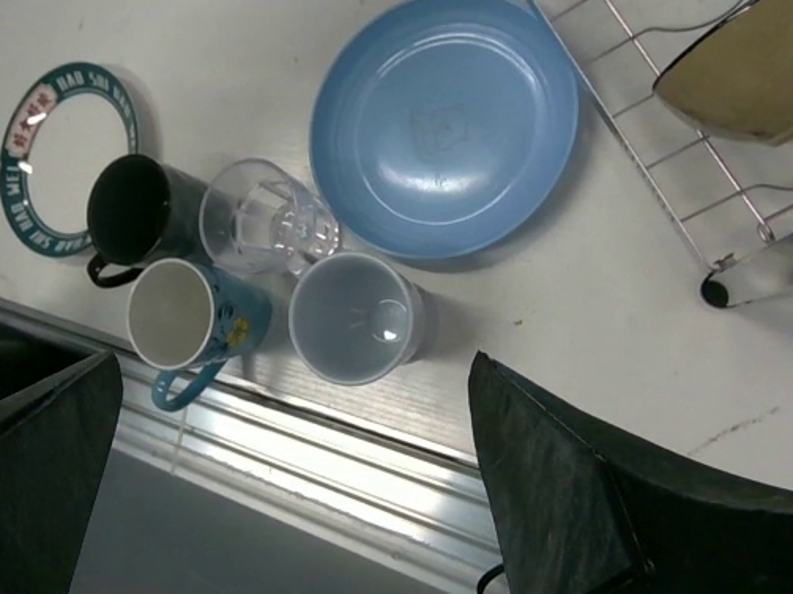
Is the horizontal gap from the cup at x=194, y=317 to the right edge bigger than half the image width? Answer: yes
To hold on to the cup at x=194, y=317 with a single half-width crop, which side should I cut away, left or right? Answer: right
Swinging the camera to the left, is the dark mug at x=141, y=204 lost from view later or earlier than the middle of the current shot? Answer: later
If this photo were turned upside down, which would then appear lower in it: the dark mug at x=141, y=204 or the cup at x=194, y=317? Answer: the dark mug
